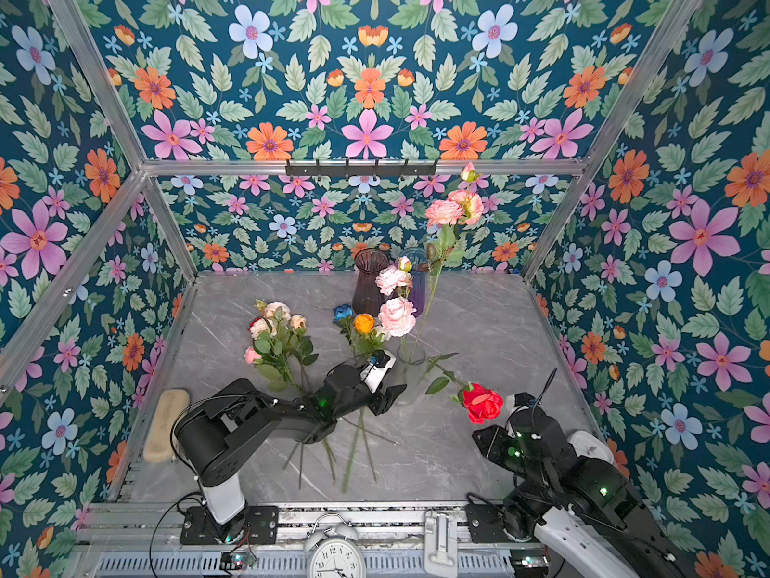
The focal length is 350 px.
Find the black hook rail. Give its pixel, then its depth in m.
(318, 170), 0.936 m
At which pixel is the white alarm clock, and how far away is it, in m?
(335, 538), 0.691 m
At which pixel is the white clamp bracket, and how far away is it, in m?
(441, 532), 0.727 m
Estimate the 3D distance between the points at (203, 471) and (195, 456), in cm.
2.5
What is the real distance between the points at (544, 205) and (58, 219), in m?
1.23
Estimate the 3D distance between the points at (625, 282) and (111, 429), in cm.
129.8
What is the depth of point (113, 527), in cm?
76.3
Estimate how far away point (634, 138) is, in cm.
82.3
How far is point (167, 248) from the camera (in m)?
1.13
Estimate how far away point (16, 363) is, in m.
0.57
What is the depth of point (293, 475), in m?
0.82
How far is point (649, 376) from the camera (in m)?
0.79
